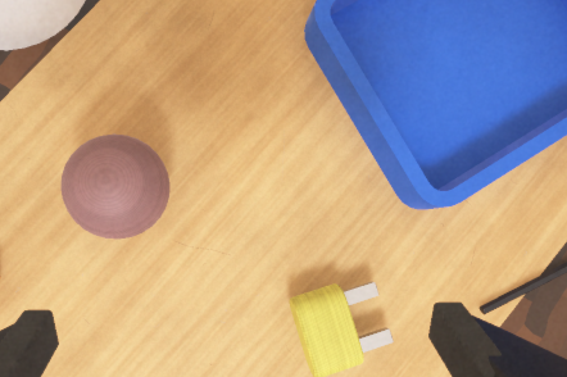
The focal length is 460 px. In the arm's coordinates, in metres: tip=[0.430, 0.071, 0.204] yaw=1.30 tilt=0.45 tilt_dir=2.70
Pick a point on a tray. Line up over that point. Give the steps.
Tray: pixel (475, 49)
Where the gripper would land: (225, 281)
Error right in the image: about 0.125 m
Error up in the image: about 0.111 m
Image right, in the arm's axes = (cos(yaw), sin(yaw)) = (cos(1.30), sin(1.30)) = (0.267, 0.964)
Image up, in the arm's axes = (-sin(yaw), cos(yaw)) = (-0.964, 0.267)
Move = error right * image right + error up * image up = 0.125 * (0.267, 0.964) + 0.111 * (-0.964, 0.267) = (-0.074, 0.150) m
New position = tip + move = (0.430, 0.071) + (-0.074, 0.150) = (0.356, 0.221) m
Length of the move = sqrt((-0.074)^2 + 0.150^2) = 0.167 m
Lined up to begin with (within 0.02 m)? 0.167 >= 0.02, so no
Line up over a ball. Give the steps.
Ball: pixel (114, 186)
Where the gripper would land: (225, 281)
Error right in the image: about -0.041 m
Error up in the image: about 0.039 m
Image right, in the arm's axes = (cos(yaw), sin(yaw)) = (cos(1.30), sin(1.30)) = (0.267, 0.964)
Image up, in the arm's axes = (-sin(yaw), cos(yaw)) = (-0.964, 0.267)
Move = error right * image right + error up * image up = -0.041 * (0.267, 0.964) + 0.039 * (-0.964, 0.267) = (-0.049, -0.029) m
New position = tip + move = (0.430, 0.071) + (-0.049, -0.029) = (0.381, 0.042) m
Length of the move = sqrt((-0.049)^2 + (-0.029)^2) = 0.057 m
Lined up to begin with (within 0.02 m)? 0.057 >= 0.02, so no
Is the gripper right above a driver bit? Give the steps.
Driver bit: pixel (540, 280)
Where the gripper would land: (225, 281)
Error right in the image: about 0.153 m
Error up in the image: about -0.002 m
Image right, in the arm's axes = (cos(yaw), sin(yaw)) = (cos(1.30), sin(1.30)) = (0.267, 0.964)
Image up, in the arm's axes = (-sin(yaw), cos(yaw)) = (-0.964, 0.267)
Move = error right * image right + error up * image up = 0.153 * (0.267, 0.964) + (-0.002) * (-0.964, 0.267) = (0.043, 0.147) m
New position = tip + move = (0.430, 0.071) + (0.043, 0.147) = (0.473, 0.218) m
Length of the move = sqrt(0.043^2 + 0.147^2) = 0.153 m
Lined up (within 0.02 m)? 0.153 >= 0.02, so no
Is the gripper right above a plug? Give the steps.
Plug: pixel (334, 328)
Where the gripper would land: (225, 281)
Error right in the image: about 0.046 m
Error up in the image: about -0.019 m
Image right, in the arm's axes = (cos(yaw), sin(yaw)) = (cos(1.30), sin(1.30)) = (0.267, 0.964)
Image up, in the arm's axes = (-sin(yaw), cos(yaw)) = (-0.964, 0.267)
Move = error right * image right + error up * image up = 0.046 * (0.267, 0.964) + (-0.019) * (-0.964, 0.267) = (0.031, 0.039) m
New position = tip + move = (0.430, 0.071) + (0.031, 0.039) = (0.461, 0.110) m
Length of the move = sqrt(0.031^2 + 0.039^2) = 0.050 m
Lined up (within 0.02 m)? 0.050 >= 0.02, so no
